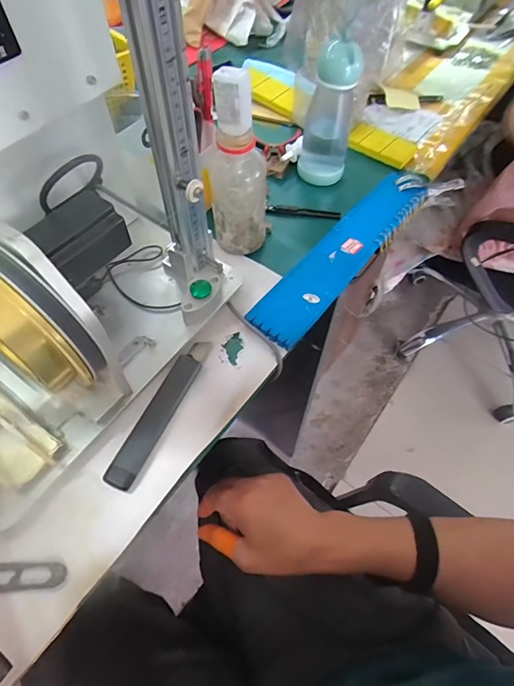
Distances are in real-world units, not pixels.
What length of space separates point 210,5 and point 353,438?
1.07 m

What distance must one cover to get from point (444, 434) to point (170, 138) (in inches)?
42.58

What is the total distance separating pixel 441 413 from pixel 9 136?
1.16m

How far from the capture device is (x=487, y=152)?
0.89 m

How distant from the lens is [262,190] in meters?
0.47

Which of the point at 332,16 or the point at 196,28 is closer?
the point at 332,16

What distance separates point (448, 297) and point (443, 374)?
0.28m

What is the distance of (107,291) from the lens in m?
0.47

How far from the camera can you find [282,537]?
396 millimetres

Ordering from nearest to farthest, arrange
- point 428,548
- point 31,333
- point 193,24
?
point 31,333
point 428,548
point 193,24

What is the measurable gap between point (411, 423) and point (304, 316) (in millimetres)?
833

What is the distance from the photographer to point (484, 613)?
0.38 m

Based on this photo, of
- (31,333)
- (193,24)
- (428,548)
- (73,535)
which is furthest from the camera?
(193,24)

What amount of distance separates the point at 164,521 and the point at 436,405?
2.660ft

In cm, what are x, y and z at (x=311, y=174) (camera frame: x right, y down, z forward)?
(8.0, -25.0, 61.0)

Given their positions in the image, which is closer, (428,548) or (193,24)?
(428,548)

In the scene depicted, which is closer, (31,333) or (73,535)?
(31,333)

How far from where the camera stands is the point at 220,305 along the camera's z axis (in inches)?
18.46

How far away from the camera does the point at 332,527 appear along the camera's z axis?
0.41m

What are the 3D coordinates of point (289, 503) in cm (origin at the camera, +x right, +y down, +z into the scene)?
(3.4, 16.6, 42.2)

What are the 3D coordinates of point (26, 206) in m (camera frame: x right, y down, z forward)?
(-0.222, -0.132, 0.395)

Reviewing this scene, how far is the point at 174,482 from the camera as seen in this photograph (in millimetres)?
377

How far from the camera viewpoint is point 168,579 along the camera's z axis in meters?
1.03
